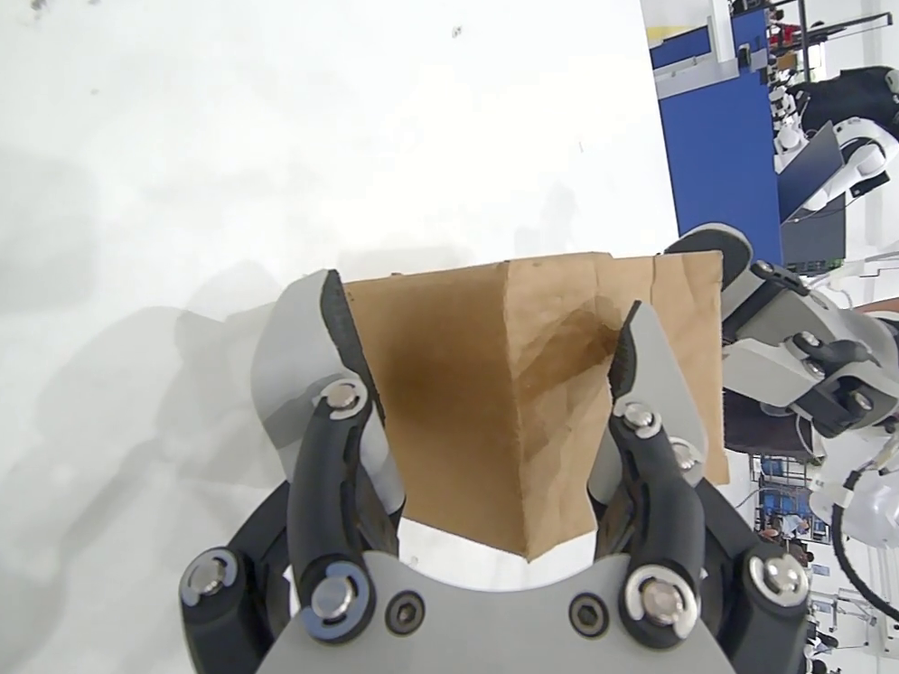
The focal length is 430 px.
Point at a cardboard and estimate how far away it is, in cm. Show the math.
Location: (475, 385)
Edges: (530, 258), (568, 540)
Apparent size = √((568 − 530)² + (540 − 258)²) = 285 px
Actual size ≈ 8.1 cm
Depth = focal length × actual size / apparent size = 430 × 8.1 / 285 = 12.2 cm
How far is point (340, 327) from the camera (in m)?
0.096
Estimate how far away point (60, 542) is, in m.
0.094
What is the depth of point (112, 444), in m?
0.104
